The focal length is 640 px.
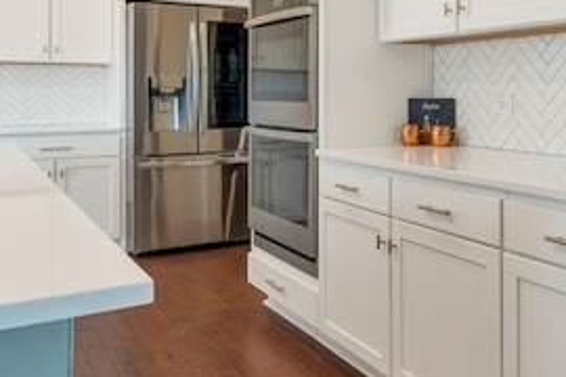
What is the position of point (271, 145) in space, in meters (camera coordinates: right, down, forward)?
(-0.04, -0.21, 3.09)

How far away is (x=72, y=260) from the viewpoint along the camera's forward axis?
917mm

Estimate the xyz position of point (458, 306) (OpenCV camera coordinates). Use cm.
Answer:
(54, 35, 198)

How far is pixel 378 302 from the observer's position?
7.84 ft

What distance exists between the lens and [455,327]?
2.00 metres

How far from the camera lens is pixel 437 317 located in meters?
2.09

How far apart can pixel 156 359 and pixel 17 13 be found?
2707mm

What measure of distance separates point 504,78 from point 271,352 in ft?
4.96

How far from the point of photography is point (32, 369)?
0.95m

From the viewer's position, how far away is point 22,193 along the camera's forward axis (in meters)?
1.51

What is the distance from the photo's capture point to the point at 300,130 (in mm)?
2816

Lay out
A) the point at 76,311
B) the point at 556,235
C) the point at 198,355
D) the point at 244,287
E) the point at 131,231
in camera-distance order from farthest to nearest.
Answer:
1. the point at 131,231
2. the point at 244,287
3. the point at 198,355
4. the point at 556,235
5. the point at 76,311

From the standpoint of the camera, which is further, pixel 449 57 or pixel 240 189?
pixel 240 189

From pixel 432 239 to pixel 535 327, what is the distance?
1.48 feet

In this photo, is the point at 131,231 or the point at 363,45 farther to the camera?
the point at 131,231

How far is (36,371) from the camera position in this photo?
3.13 feet

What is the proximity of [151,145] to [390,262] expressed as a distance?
8.44ft

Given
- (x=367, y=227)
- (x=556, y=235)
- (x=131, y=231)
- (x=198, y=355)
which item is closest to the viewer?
(x=556, y=235)

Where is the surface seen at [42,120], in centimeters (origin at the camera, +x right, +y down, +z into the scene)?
(-169, -52, 487)

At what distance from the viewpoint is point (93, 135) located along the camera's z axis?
4.48m

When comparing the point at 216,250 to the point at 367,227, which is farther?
the point at 216,250

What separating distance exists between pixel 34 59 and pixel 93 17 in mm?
475

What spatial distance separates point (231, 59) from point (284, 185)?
5.95ft
